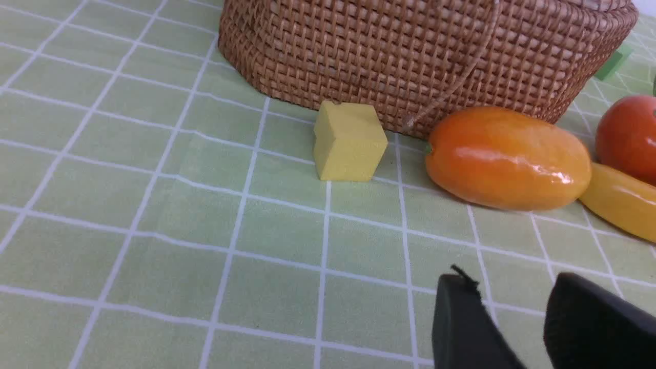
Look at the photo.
Query: Depth reading at the spot at 94,102? A rough figure will do. Say it as you would aloud.
Result: Twenty-seven centimetres
Query: Less than 60 centimetres from the camera: is that where the spot at 336,108 is? True or false?
Result: True
Query: How far is the spot at 16,171 from me, looking through this camera? A rough figure will do. Say it as you would aloud.
Result: Twenty-two centimetres
Query: Is it the spot at 605,193 or the spot at 139,333 that's closer to the camera?
Result: The spot at 139,333
Query: Compute the depth of the spot at 129,202 in camera coordinates. A rough figure will do. Say it as you would aloud.
Result: Twenty-three centimetres
